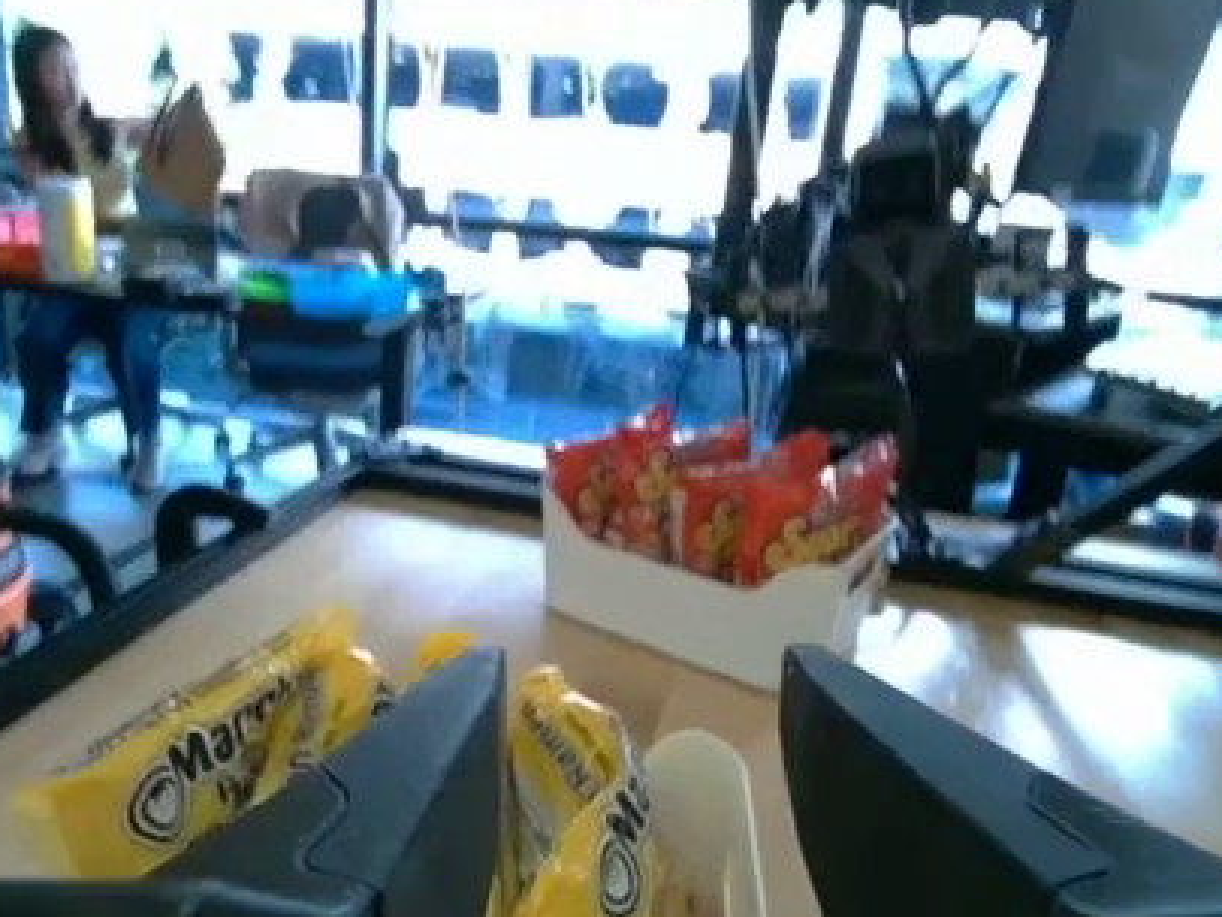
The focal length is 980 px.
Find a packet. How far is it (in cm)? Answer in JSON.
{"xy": [161, 782], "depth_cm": 26.3}
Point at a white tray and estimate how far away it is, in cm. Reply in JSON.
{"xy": [698, 770], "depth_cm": 34.6}
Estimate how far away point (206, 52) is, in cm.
329.8
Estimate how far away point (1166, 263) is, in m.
3.07
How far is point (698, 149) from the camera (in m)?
3.09
